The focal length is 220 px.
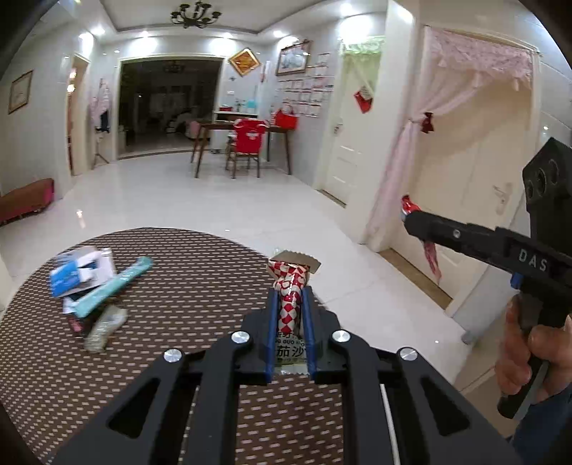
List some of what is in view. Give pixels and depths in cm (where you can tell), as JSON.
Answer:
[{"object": "round brown dotted table", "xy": [179, 340], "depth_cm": 21.4}, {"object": "crumpled clear wrapper", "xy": [105, 327]}, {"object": "red-and-white checkered sachet", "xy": [290, 297], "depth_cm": 12.0}, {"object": "blue-and-white carton", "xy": [80, 270]}, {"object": "teal strip", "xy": [114, 286], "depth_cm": 22.8}, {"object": "red wrapper", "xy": [408, 206], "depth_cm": 14.6}]

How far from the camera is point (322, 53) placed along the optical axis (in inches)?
87.01

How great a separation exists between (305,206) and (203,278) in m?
2.153

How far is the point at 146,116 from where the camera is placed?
12.169ft

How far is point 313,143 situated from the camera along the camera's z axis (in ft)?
9.227

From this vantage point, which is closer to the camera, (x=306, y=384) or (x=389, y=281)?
(x=306, y=384)

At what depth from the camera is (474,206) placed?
1.178m

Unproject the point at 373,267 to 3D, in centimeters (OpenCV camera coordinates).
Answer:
(67.2, 22.0, 163.8)

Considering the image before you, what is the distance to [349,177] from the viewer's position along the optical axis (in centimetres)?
252.8

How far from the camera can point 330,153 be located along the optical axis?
8.893 feet

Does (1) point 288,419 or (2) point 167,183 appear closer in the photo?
(1) point 288,419

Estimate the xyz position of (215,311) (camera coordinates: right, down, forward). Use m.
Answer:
(-0.093, 0.092, 0.261)

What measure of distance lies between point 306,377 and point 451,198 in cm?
174.5

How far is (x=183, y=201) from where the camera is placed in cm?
205.5

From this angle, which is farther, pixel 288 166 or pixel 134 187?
pixel 288 166

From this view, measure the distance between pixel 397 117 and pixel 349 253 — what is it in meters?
1.146

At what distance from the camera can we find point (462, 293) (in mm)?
1166

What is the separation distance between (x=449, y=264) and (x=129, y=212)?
113.38 inches
